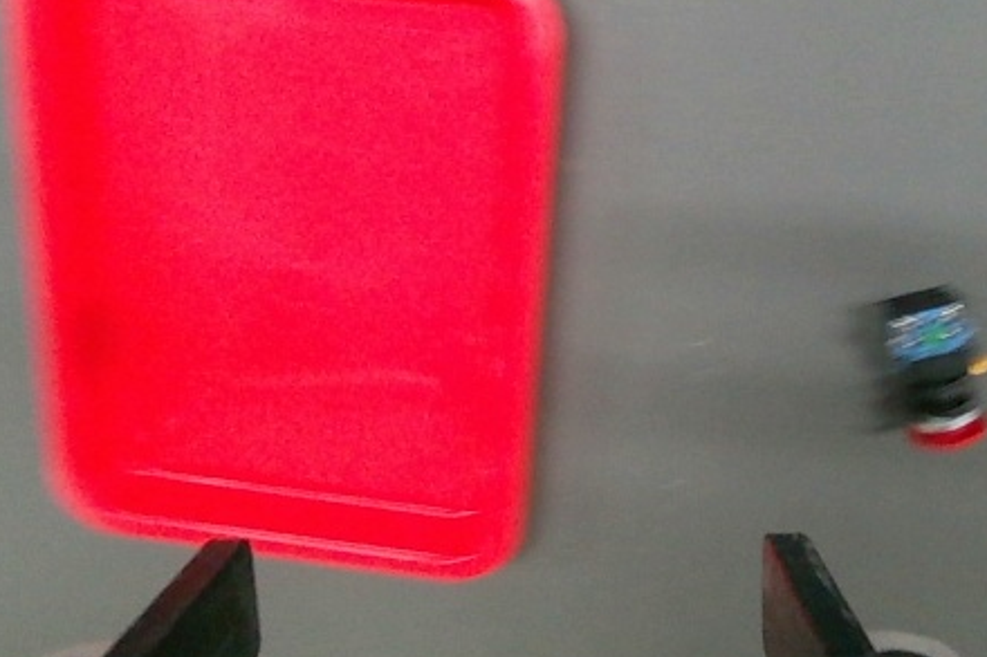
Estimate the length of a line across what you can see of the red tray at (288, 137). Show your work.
Actual span: about 27.0 cm
Edge pixels: (28, 228), (545, 271)
Apparent span = sqrt((545 - 28)^2 + (271 - 228)^2) = 519 px
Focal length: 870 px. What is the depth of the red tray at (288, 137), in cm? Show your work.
Depth = focal length * actual span / apparent span = 870 * 27.0 / 519 = 45.3 cm
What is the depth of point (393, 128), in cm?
43.8
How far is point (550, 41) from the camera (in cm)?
41.5
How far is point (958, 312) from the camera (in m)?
0.417
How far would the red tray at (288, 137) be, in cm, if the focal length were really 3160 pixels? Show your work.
Depth = focal length * actual span / apparent span = 3160 * 27.0 / 519 = 164.4 cm
